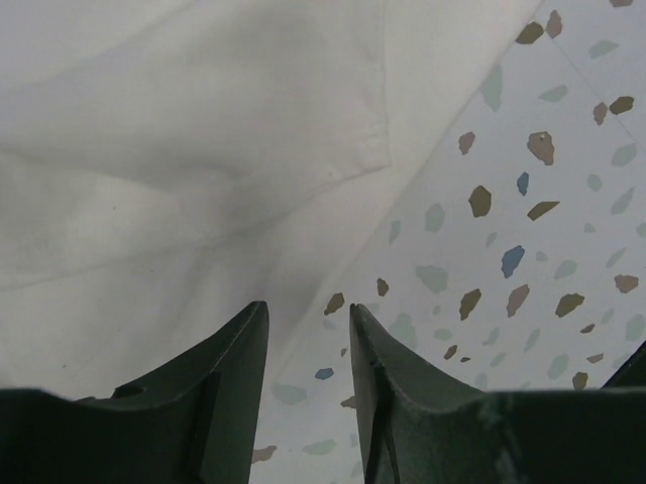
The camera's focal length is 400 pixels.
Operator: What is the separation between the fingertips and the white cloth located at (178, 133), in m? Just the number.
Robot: 0.083
